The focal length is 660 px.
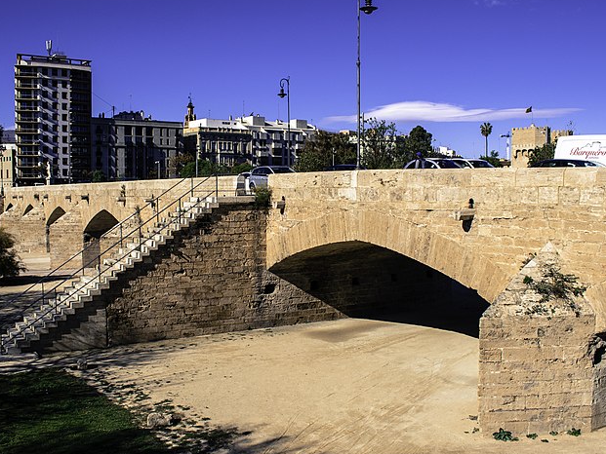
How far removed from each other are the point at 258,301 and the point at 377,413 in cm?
709

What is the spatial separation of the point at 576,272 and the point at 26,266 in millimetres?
31199

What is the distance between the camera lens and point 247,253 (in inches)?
707

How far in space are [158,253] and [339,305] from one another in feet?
19.0

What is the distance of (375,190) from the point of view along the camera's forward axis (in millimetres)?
14560

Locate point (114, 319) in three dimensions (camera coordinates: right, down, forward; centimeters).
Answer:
(-471, 231, 1641)

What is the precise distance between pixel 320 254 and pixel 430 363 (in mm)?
4409

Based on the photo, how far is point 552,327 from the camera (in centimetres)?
975

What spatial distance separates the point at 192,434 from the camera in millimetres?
10674

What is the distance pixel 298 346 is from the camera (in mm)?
16401

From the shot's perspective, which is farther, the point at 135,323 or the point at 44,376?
the point at 135,323

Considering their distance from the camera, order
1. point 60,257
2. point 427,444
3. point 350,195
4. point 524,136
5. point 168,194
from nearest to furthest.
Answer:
point 427,444, point 350,195, point 168,194, point 60,257, point 524,136

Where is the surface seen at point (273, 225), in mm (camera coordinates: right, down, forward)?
(-797, -40, 17910)

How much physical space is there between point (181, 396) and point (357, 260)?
785 centimetres

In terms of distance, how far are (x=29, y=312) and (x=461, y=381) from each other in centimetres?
1385

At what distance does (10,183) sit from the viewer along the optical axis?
6812cm

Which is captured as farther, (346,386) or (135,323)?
(135,323)

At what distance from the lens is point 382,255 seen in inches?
753

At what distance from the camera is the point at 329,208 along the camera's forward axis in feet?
52.4

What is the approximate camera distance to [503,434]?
9.79m

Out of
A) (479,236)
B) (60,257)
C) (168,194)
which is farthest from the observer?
(60,257)

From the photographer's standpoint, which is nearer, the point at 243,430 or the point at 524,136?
the point at 243,430

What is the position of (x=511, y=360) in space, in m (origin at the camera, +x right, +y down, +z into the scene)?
(3.07, 1.97, 9.78)
